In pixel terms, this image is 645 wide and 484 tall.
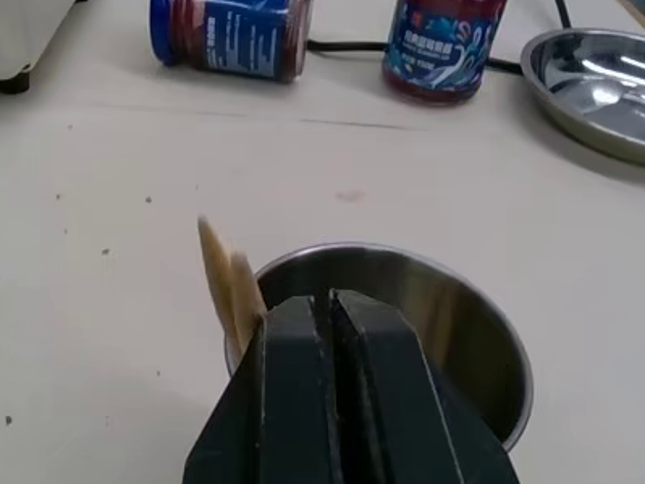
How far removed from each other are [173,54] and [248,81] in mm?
53

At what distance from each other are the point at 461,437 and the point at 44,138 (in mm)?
321

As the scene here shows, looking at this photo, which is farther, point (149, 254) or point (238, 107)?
point (238, 107)

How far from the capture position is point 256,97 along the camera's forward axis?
1.283 ft

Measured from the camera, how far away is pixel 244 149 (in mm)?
350

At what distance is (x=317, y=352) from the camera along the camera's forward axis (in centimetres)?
7.2

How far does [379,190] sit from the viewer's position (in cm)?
33.5

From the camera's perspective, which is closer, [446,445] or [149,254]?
[446,445]

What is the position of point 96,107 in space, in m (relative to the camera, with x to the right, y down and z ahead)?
(-0.129, -0.076, 0.362)

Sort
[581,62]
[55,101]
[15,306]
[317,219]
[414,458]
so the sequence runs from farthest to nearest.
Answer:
[581,62], [55,101], [317,219], [15,306], [414,458]

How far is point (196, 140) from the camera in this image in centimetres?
35.1

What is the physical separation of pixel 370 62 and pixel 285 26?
98mm

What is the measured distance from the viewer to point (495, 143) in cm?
38.4

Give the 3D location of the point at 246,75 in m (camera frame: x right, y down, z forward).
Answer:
(-0.047, -0.102, 0.399)

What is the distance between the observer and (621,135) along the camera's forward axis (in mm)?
362

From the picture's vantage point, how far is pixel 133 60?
40.5cm

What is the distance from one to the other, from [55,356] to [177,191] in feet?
0.369

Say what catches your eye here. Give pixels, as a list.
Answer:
- cup (467,335)
